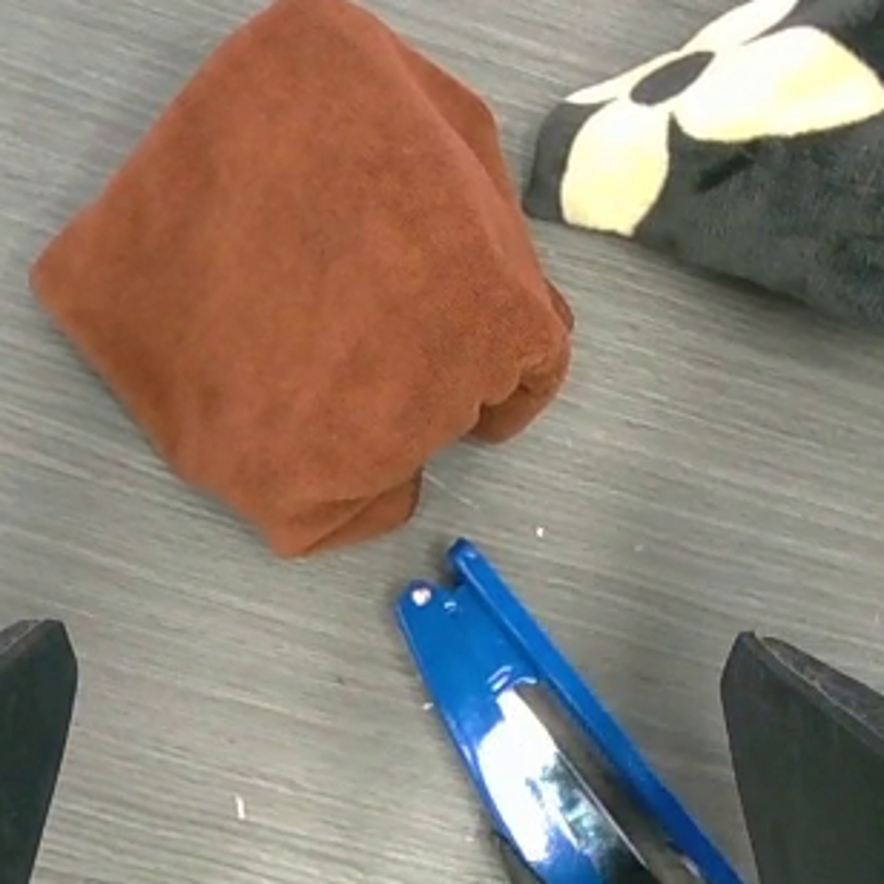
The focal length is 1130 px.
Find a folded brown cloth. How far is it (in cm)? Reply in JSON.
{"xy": [311, 259], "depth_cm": 33.8}
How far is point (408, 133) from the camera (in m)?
0.331
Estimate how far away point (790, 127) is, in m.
0.355
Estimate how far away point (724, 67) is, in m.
0.368
